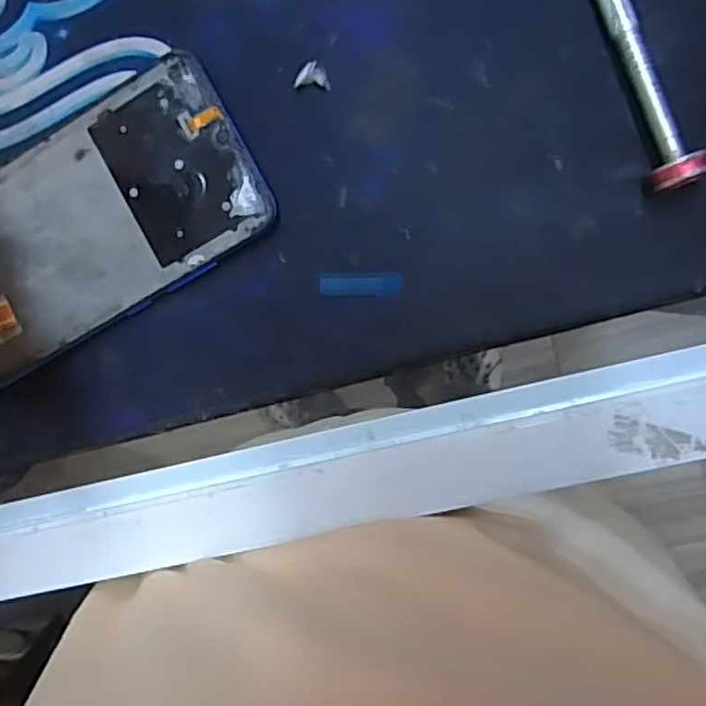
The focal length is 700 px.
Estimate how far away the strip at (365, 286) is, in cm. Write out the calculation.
Edges: (318, 286), (402, 284)
Real size ~ 3.1 cm
Size in pixels = sqrt((402 - 318)**2 + (286 - 284)**2) = 84 px
Distance = focal length * real size / size in pixels = 700 * 3.1 / 84 = 25.8 cm
